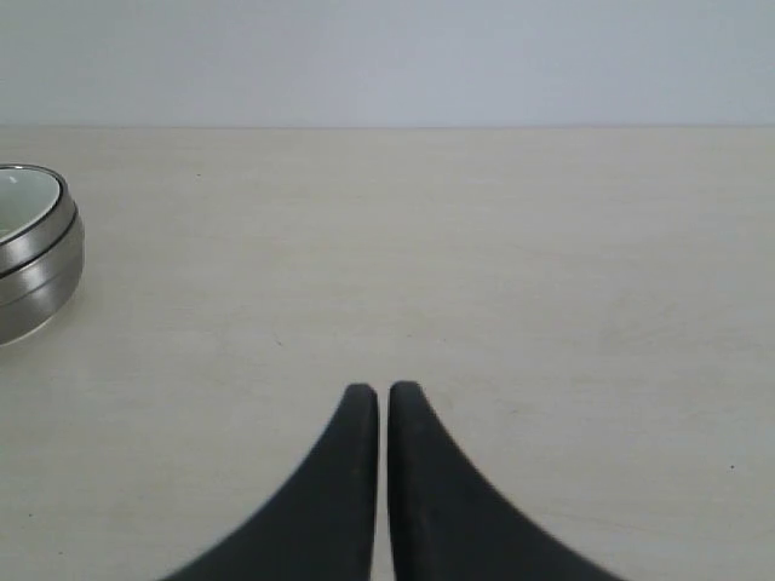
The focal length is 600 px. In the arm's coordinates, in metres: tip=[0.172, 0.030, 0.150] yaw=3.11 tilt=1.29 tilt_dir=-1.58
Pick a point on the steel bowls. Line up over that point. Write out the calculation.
Steel bowls: at (35, 269)
Spot straight below the gripper: below the picture
Gap right in the picture ≈ -0.215 m
Gap up in the picture ≈ 0.213 m
Picture right, in the arm's axes = (cos(yaw), sin(yaw)) = (cos(3.11), sin(3.11)) = (-1.000, 0.032)
Picture up, in the arm's axes = (-sin(yaw), cos(yaw)) = (-0.032, -1.000)
Move = gap right · picture right + gap up · picture up = -0.215 · (-1.000, 0.032) + 0.213 · (-0.032, -1.000) = (0.208, -0.220) m
Goal = tip + move = (0.172, 0.030) + (0.208, -0.220) = (0.380, -0.190) m
Length of the move = √(0.208² + (-0.220)²) = 0.303 m
Lined up already (within 0.02 m)? 0.303 ≥ 0.02, so no
